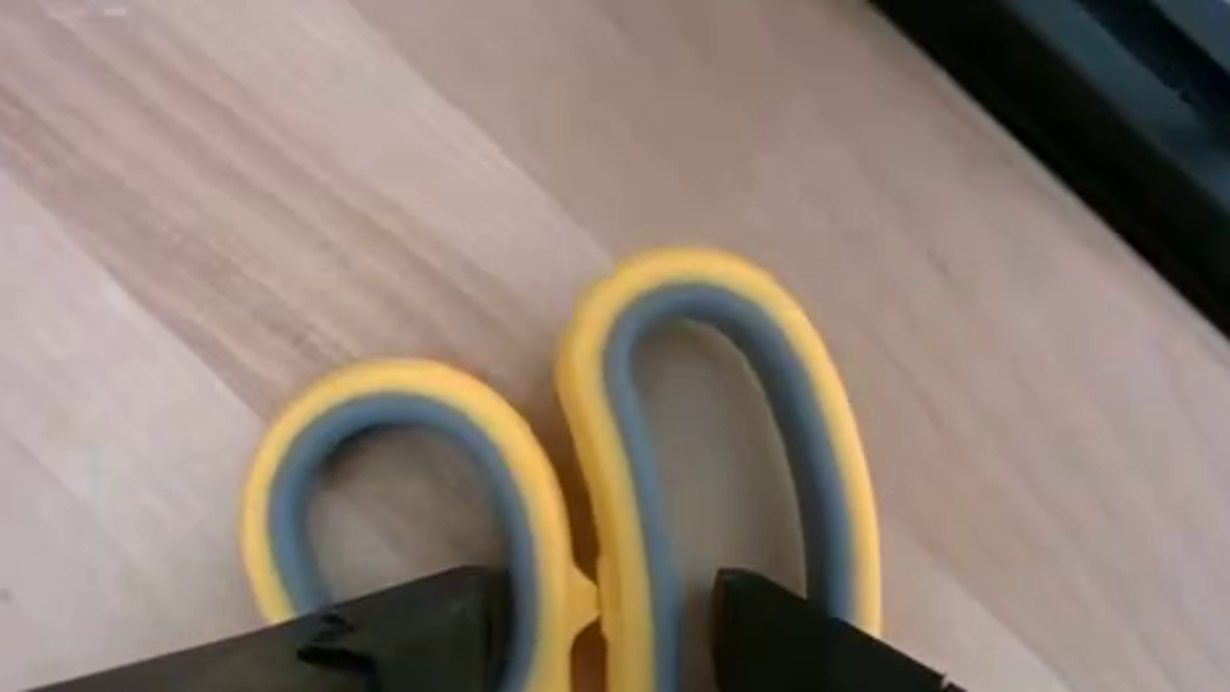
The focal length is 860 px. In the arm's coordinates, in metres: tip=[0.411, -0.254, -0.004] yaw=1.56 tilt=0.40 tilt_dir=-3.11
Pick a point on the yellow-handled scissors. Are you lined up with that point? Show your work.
Yellow-handled scissors: at (645, 486)
Where the gripper would land: (575, 617)
Offset right in the image ≈ 0.008 m
Offset up in the image ≈ 0.016 m
Image right, in the arm's axes = (cos(yaw), sin(yaw)) = (cos(1.56), sin(1.56)) = (0.011, 1.000)
Image up, in the arm's axes = (-sin(yaw), cos(yaw)) = (-1.000, 0.011)
Move = offset right · image right + offset up · image up = 0.008 · (0.011, 1.000) + 0.016 · (-1.000, 0.011) = (-0.016, 0.008) m
New position = tip + move = (0.411, -0.254) + (-0.016, 0.008) = (0.395, -0.246) m
Length of the move = √((-0.016)² + 0.008²) = 0.018 m
Lined up (within 0.02 m)? 0.018 < 0.02, so yes
